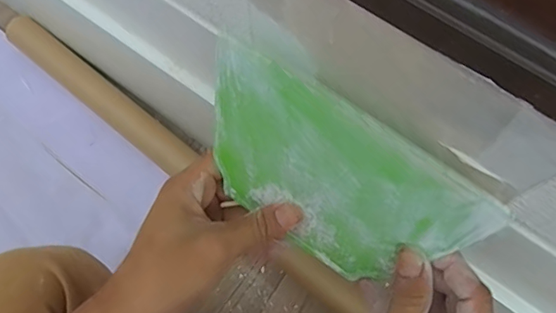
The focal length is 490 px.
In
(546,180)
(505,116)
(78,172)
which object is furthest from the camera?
(78,172)

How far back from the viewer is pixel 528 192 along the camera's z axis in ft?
0.774

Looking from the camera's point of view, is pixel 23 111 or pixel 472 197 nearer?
pixel 472 197

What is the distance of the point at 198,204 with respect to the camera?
0.317m

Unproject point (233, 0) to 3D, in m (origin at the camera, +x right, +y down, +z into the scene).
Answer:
(-0.024, -0.085, 0.264)

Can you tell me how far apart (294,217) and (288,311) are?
26.1 cm

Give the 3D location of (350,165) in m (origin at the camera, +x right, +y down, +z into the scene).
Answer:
(0.040, 0.005, 0.267)

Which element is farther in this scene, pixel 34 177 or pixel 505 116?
pixel 34 177

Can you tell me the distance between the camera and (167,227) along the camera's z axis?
295mm

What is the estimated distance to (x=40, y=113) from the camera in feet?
2.040

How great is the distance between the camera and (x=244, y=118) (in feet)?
0.940

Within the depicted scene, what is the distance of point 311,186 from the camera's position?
0.295 metres

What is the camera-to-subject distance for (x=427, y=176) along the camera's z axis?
0.243m

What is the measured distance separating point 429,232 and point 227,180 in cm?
14.0

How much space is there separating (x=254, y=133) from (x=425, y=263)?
0.405ft

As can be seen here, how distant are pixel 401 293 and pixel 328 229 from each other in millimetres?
59

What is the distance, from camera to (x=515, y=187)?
0.240 metres

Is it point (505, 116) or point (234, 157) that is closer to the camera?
point (505, 116)

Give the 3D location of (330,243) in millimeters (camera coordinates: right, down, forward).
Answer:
(34, 57, 319)

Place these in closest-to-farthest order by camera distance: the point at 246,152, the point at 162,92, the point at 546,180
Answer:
1. the point at 546,180
2. the point at 246,152
3. the point at 162,92

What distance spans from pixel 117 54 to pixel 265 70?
3.157 feet

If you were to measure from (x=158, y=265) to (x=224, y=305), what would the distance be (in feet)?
0.890

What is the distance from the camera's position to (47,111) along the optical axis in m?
0.620
